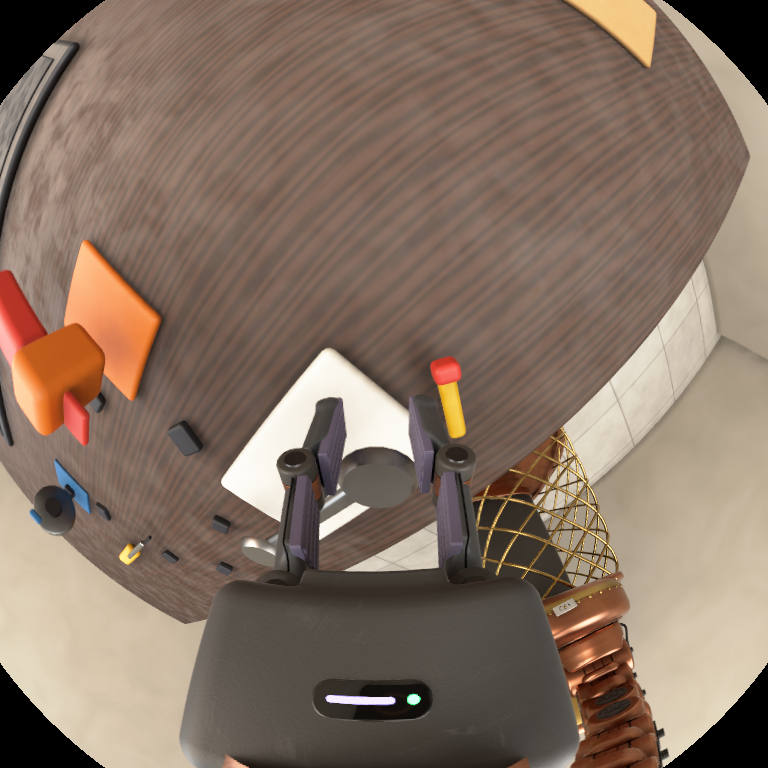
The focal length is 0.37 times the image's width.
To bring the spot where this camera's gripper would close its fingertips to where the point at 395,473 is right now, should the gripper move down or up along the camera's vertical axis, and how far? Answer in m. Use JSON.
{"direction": "down", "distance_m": 0.020}

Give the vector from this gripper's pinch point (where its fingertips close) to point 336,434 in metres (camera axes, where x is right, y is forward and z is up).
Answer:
(-0.017, -0.014, 0.002)

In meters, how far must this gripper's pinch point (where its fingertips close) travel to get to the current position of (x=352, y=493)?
0.04

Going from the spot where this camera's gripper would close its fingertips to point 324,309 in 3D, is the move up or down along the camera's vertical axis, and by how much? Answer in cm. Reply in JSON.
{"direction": "up", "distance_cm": 7.1}

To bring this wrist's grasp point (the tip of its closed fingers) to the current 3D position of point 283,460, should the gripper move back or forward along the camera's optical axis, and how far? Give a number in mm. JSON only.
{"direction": "back", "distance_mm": 36}

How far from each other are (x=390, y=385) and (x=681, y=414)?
1.93 metres

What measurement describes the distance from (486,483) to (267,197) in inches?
11.29

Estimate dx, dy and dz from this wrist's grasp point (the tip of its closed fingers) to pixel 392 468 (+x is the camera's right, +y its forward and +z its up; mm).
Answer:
(8, -1, -17)

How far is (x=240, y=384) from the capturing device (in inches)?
7.75

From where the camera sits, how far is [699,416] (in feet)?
2.94

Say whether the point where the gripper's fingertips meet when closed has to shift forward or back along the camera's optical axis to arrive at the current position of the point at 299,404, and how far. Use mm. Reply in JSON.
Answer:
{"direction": "forward", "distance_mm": 56}

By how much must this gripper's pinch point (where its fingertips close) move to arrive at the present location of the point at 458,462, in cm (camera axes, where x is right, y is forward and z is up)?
(3.0, -3.9, -0.4)

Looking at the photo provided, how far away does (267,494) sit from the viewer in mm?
232

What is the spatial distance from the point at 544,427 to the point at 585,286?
121 mm

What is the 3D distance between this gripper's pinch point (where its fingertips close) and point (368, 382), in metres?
0.06

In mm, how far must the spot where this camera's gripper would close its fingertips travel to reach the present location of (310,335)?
86

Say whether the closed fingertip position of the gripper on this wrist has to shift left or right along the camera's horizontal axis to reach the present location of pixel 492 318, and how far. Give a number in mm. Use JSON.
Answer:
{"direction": "right", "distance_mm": 76}

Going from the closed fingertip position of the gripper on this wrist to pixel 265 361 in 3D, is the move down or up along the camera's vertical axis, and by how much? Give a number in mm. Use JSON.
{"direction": "up", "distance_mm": 39}

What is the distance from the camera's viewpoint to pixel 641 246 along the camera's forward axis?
146mm

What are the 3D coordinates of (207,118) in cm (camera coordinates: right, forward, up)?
(-12.2, 10.8, 18.3)
